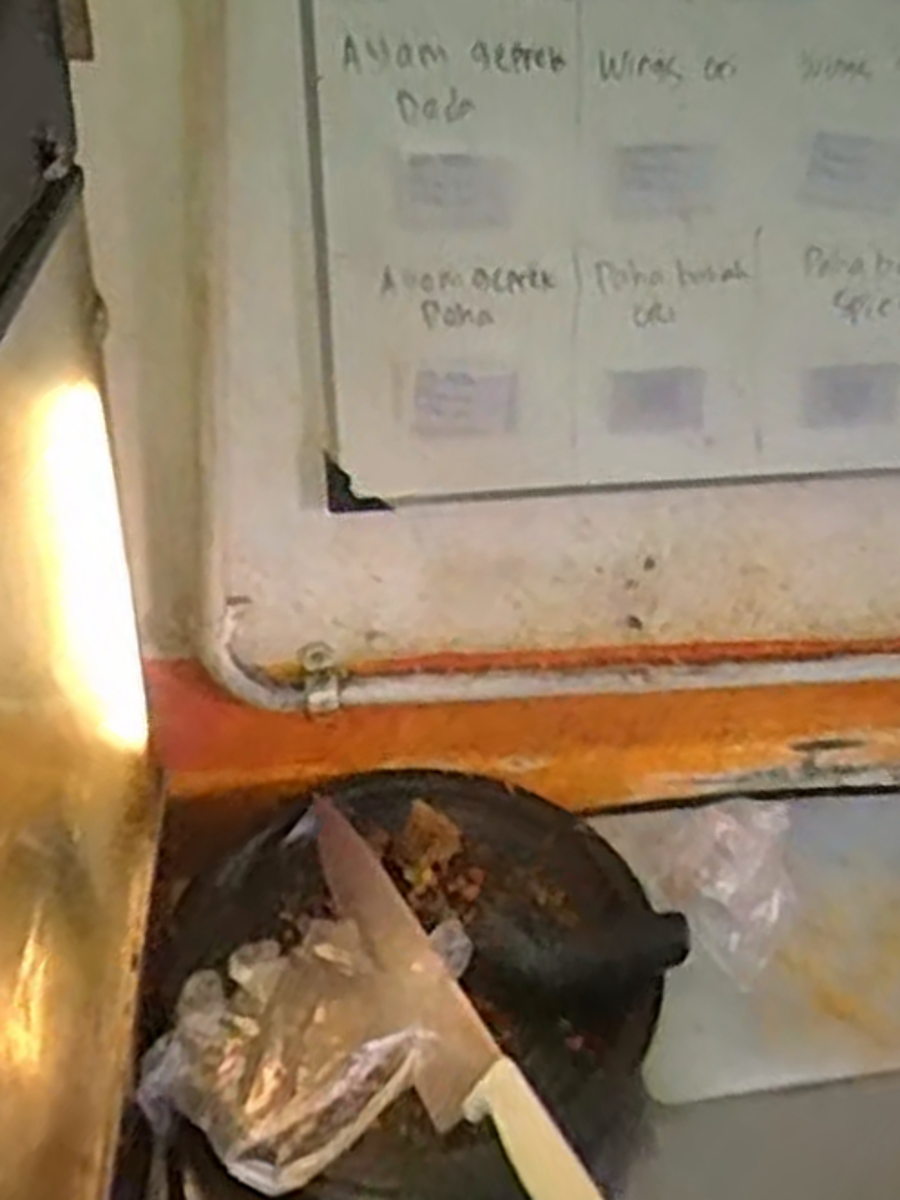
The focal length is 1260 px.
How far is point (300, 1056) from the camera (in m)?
0.674
